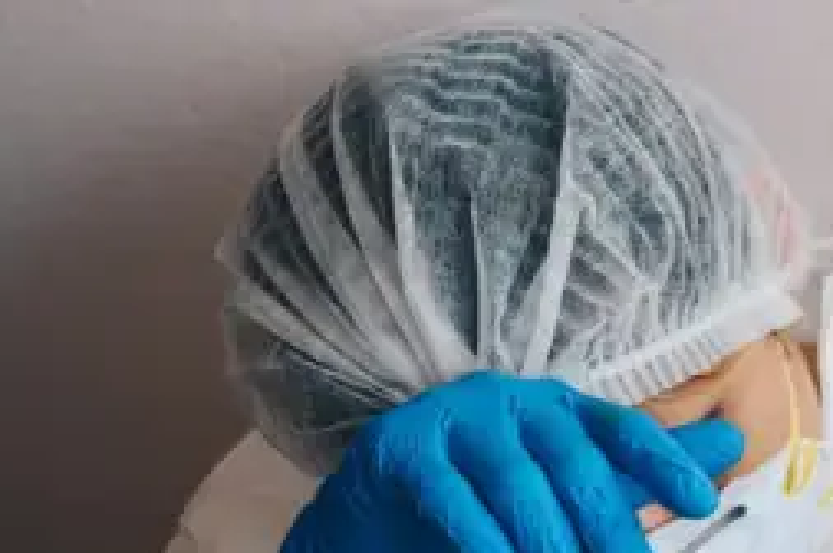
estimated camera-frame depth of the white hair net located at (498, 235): 1.26 m
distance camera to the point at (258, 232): 1.30 m
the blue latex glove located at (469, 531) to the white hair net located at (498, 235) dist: 0.13 m
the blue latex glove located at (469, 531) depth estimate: 1.20 m
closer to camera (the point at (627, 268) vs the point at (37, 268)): The point at (627, 268)
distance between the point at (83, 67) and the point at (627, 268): 0.40 m
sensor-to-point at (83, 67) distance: 1.54 m
